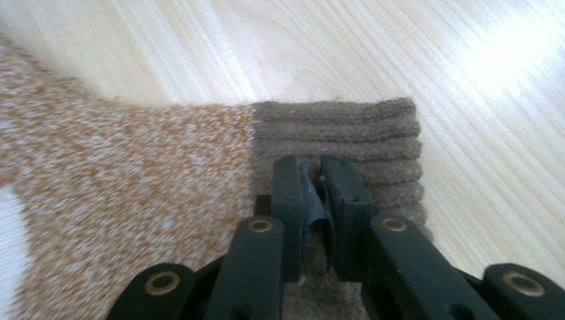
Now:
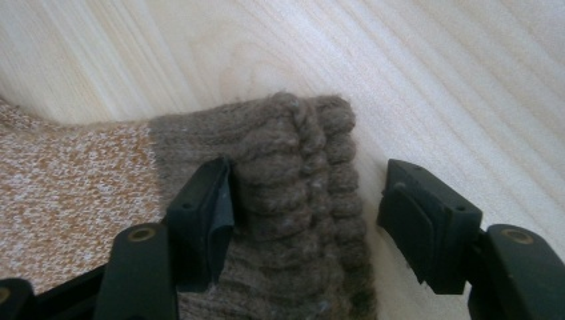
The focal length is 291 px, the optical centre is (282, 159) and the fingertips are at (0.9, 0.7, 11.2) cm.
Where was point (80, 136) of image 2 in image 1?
[174, 110]
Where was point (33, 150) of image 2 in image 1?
[116, 116]
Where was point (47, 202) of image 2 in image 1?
[128, 166]
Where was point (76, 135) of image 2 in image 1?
[167, 108]
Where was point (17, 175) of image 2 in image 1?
[95, 137]
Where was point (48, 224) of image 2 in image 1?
[125, 189]
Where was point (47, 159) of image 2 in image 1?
[133, 126]
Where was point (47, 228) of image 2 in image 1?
[123, 192]
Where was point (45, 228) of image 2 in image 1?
[121, 192]
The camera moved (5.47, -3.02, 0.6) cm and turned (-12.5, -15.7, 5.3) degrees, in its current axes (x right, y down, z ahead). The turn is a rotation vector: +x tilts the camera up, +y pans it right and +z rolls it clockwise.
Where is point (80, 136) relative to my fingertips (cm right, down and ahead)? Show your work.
In image 1: (174, 110)
Lens distortion: small
With the camera's turn undone = (174, 110) rotated by (12.5, 15.7, -5.3) degrees = (248, 53)
Parallax in x = 248 - 80 = 168 px
Pixels from centre = 248 - 282 = -34 px
Depth = (focal length * move right - pixels from centre * move ahead) / parallax = (291 * 5.47 - (-34) * 0.6) / 168 = (1591.77 - (-20.4)) / 168 = 1612.17 / 168 = 9.6 cm
Right of the camera = (x - centre x) * depth / focal length = (80 - 282) * 9.6 / 291 = -6.7 cm
Down from the camera = (y - centre y) * depth / focal length = (136 - 159) * 9.6 / 291 = -0.8 cm
From the fingertips = (right, down, depth) - fingertips = (-6.7, -0.8, 9.6) - (0.9, 0.7, 11.2) = (-7.6, -1.5, -1.6) cm
If I closed now, would that point be between the fingertips? no
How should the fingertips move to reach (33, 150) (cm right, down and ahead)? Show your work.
In image 1: (116, 116)
Lens distortion: small
With the camera's turn undone = (116, 116) rotated by (12.5, 15.7, -5.3) degrees = (199, 68)
Parallax in x = 199 - 33 = 166 px
Pixels from centre = 199 - 282 = -83 px
Depth = (focal length * move right - pixels from centre * move ahead) / parallax = (291 * 5.47 - (-83) * 0.6) / 166 = (1591.77 - (-49.8)) / 166 = 1641.57 / 166 = 9.9 cm
Right of the camera = (x - centre x) * depth / focal length = (33 - 282) * 9.9 / 291 = -8.5 cm
Down from the camera = (y - centre y) * depth / focal length = (150 - 159) * 9.9 / 291 = -0.3 cm
From the fingertips = (right, down, depth) - fingertips = (-8.5, -0.3, 9.9) - (0.9, 0.7, 11.2) = (-9.4, -1.0, -1.3) cm
If I closed now, would that point be between the fingertips? no
